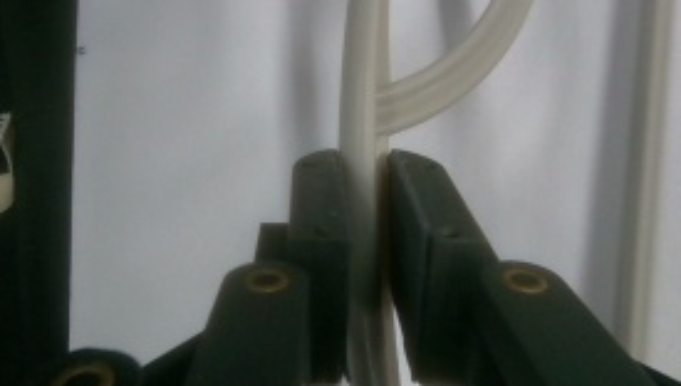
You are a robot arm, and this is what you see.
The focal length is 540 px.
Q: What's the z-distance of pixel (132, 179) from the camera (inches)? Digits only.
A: 6.4
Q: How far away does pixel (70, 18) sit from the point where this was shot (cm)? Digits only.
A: 17.5
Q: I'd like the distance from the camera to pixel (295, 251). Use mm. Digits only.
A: 72
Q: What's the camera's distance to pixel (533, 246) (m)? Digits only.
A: 0.157
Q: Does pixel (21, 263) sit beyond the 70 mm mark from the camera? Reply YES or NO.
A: YES
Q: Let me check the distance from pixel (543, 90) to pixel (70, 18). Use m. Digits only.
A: 0.156
